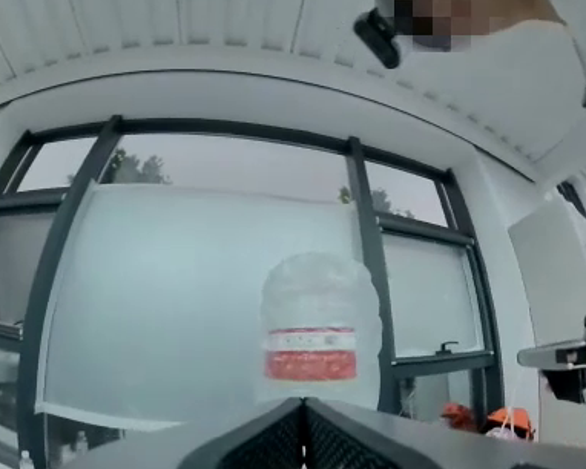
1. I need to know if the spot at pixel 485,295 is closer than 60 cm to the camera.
No.
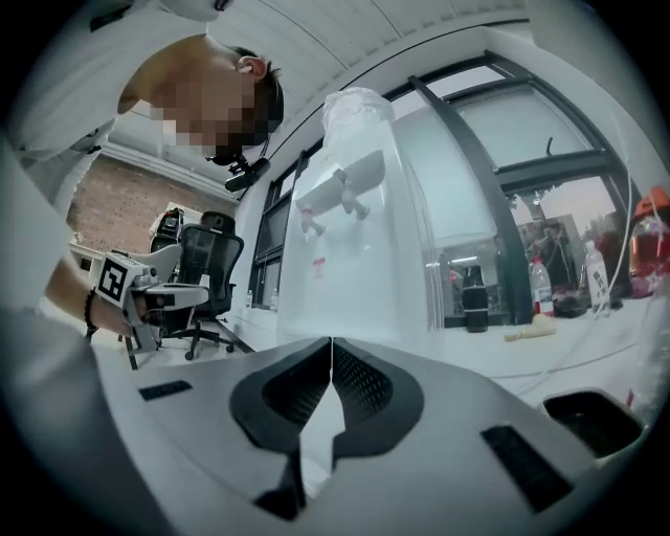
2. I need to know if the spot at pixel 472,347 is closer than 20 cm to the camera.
No.
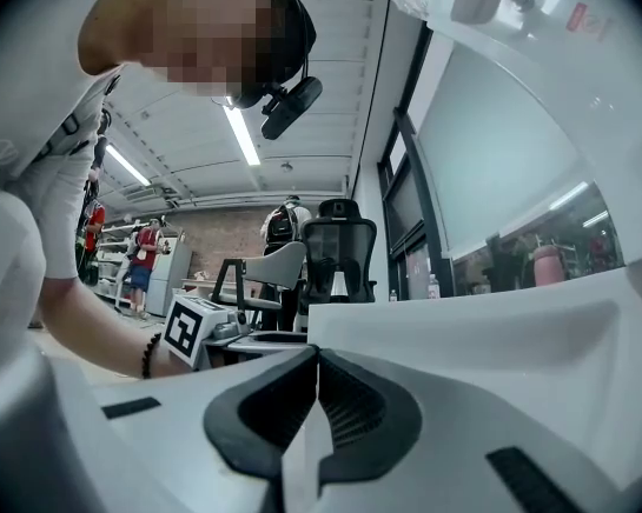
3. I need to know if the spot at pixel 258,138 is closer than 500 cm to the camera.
Yes.
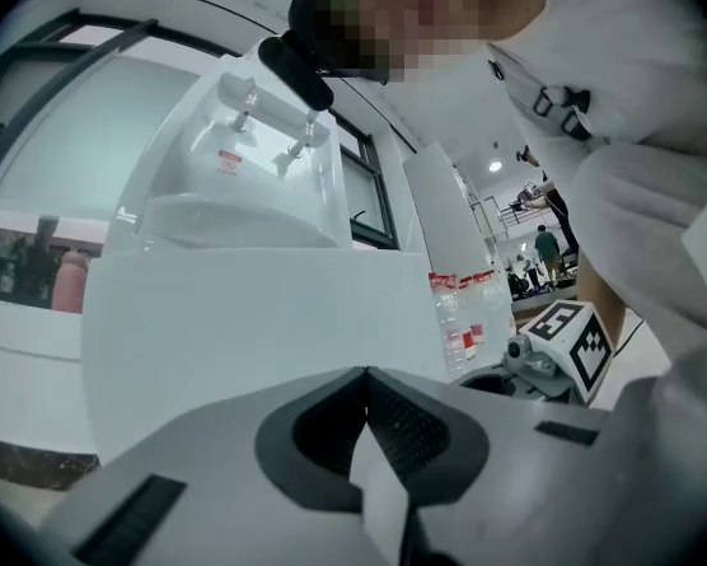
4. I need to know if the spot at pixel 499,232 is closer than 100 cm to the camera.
No.
